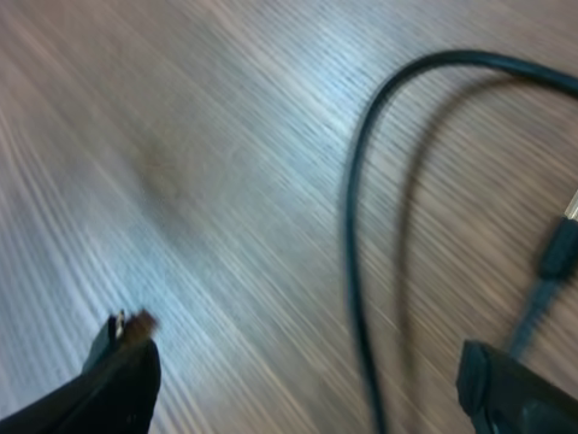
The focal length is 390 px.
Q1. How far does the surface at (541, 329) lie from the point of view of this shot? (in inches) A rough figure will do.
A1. approx. 5 in

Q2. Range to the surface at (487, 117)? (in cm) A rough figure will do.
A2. approx. 14 cm

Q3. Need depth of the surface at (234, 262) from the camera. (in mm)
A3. approx. 174 mm

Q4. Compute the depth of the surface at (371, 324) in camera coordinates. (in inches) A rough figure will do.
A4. approx. 6 in

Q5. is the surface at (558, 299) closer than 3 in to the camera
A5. no

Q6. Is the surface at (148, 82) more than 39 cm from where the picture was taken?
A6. no

